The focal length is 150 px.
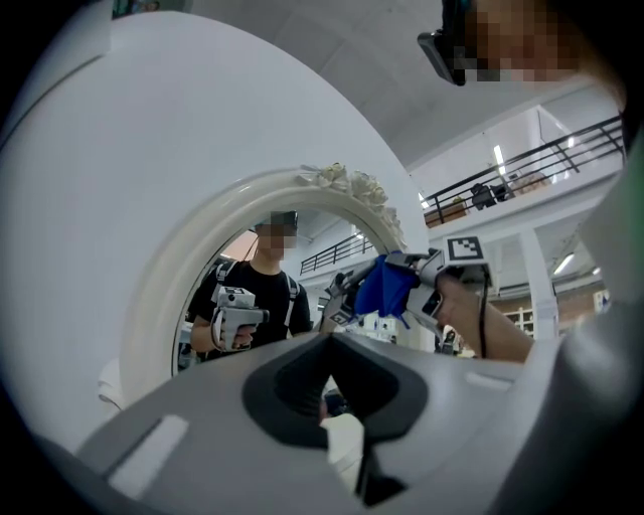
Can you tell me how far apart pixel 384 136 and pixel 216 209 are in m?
4.37

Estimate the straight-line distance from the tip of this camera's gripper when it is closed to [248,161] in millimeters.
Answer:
239

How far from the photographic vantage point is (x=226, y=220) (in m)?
0.15

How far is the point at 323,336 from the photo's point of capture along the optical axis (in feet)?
0.32

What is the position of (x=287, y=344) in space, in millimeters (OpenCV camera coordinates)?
(-24, 54, 85)

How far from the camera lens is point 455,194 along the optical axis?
2.31 meters

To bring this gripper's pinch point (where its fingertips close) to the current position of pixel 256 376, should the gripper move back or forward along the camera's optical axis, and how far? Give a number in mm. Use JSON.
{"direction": "back", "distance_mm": 59}

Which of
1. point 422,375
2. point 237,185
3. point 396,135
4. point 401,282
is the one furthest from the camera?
point 396,135

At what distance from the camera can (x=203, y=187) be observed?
0.14 m

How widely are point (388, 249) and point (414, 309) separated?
17.2cm

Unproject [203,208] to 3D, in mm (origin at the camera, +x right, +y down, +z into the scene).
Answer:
(-132, -53, 133)

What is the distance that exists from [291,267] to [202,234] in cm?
573.9

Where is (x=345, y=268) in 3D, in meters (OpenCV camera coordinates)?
(0.472, 0.263, 3.727)

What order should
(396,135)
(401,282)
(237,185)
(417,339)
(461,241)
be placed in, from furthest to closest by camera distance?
1. (396,135)
2. (417,339)
3. (401,282)
4. (461,241)
5. (237,185)

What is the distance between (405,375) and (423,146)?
172.19 inches

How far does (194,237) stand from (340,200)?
0.783 feet

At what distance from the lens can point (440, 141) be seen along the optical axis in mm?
2418

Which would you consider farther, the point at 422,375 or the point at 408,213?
the point at 408,213

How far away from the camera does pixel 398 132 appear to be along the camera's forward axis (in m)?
2.75

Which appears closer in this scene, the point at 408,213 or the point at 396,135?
the point at 408,213

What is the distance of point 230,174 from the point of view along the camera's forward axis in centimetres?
16.4

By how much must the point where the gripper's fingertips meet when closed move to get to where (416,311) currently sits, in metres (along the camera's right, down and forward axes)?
(0.133, 0.032, 0.102)

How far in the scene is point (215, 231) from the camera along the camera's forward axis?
138 millimetres

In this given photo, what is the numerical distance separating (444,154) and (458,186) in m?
1.13

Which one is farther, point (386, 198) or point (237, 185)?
point (386, 198)

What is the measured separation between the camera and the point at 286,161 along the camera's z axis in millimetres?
223

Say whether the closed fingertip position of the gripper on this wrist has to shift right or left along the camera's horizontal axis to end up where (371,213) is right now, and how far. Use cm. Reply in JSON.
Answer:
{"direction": "right", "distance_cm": 8.9}
